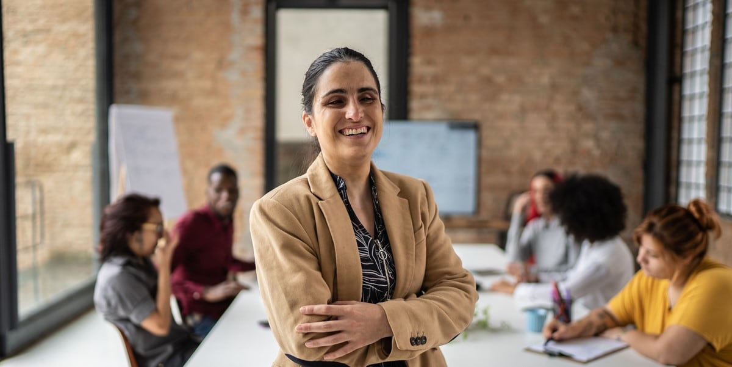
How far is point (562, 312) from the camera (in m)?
2.396
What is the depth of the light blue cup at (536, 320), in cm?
241.6
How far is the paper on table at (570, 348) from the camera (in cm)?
219.7
